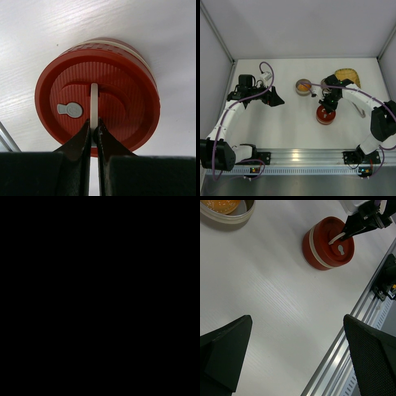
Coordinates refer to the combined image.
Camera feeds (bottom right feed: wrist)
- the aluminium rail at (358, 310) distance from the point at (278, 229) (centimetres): 32.4
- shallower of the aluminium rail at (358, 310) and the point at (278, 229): point at (278, 229)
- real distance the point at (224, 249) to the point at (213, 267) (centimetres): 4.2
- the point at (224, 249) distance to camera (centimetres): 30.6
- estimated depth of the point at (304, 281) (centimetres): 39.6
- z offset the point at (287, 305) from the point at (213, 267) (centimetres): 7.1
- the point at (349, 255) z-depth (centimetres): 38.5
